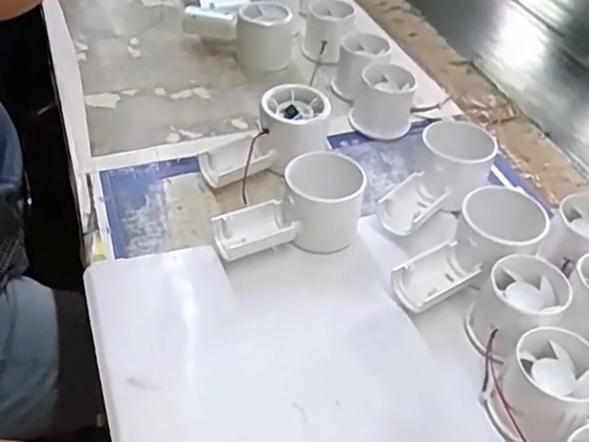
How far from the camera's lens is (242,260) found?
1.526ft

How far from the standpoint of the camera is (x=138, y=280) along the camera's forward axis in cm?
43.8

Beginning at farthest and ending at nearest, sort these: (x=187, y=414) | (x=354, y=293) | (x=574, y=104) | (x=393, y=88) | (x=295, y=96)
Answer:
(x=574, y=104) > (x=393, y=88) > (x=295, y=96) > (x=354, y=293) > (x=187, y=414)

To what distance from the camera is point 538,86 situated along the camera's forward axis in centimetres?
173.2

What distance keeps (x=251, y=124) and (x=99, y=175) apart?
145 millimetres

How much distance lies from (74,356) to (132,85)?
289 mm

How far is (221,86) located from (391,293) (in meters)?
0.309

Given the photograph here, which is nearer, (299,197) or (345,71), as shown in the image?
(299,197)

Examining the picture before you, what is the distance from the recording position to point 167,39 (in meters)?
0.704

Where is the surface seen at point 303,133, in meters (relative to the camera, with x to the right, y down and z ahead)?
(0.007, -0.072, 0.519)

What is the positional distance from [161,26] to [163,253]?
14.13 inches

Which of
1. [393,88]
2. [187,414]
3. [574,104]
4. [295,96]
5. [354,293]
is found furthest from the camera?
[574,104]

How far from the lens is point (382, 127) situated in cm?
59.7

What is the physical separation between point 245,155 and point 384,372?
21.3cm

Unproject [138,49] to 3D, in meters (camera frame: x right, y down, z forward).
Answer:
(-0.172, -0.187, 0.690)

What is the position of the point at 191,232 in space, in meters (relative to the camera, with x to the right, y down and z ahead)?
(-0.078, 0.009, 0.476)

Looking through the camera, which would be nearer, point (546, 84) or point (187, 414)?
point (187, 414)

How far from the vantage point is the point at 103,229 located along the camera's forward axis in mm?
480

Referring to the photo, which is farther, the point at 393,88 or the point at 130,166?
the point at 393,88

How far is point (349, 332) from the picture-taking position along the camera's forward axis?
423 mm

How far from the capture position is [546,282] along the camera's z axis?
413mm

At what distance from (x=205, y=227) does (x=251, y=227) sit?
0.127 ft

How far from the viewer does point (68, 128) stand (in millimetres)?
574
